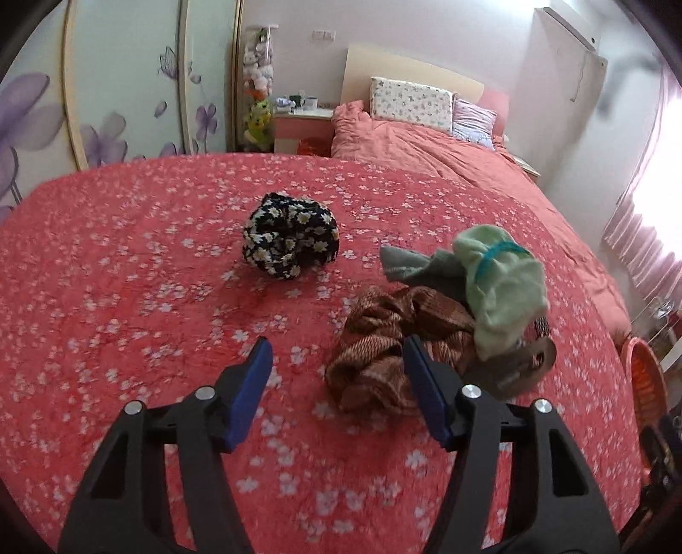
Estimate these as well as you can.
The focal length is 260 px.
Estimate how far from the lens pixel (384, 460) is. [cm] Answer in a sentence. The distance between the lens and pixel (384, 460) is 12.3 centimeters.
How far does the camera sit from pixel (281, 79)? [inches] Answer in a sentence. The depth of pixel (281, 79) is 62.9 inches.
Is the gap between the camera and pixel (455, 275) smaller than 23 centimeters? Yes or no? yes
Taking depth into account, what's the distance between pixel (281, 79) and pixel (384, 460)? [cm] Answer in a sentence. The real-world distance between pixel (281, 79) and pixel (384, 460) is approximately 228.5 centimeters.
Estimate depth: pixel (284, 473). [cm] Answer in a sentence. Measured from the camera, pixel (284, 473) is 11.2 centimeters away.
